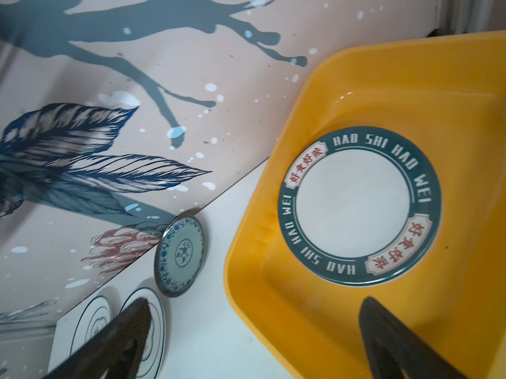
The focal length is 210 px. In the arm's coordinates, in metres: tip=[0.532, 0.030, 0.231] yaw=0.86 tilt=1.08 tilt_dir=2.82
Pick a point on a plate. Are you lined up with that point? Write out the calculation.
Plate: at (149, 366)
Going straight down, the gripper lands at: (358, 305)
Gap right in the image ≈ -0.376 m
Gap up in the image ≈ -0.089 m
Image right, in the arm's axes = (cos(yaw), sin(yaw)) = (cos(0.86), sin(0.86)) = (0.652, 0.758)
Image up, in the arm's axes = (-sin(yaw), cos(yaw)) = (-0.758, 0.652)
Move = gap right × image right + gap up × image up = -0.376 × (0.652, 0.758) + (-0.089) × (-0.758, 0.652) = (-0.178, -0.343) m
New position = tip + move = (0.532, 0.030) + (-0.178, -0.343) = (0.354, -0.313) m
Distance to move = √((-0.178)² + (-0.343)²) = 0.386 m
Lined up (within 0.02 m)? 0.386 ≥ 0.02, so no
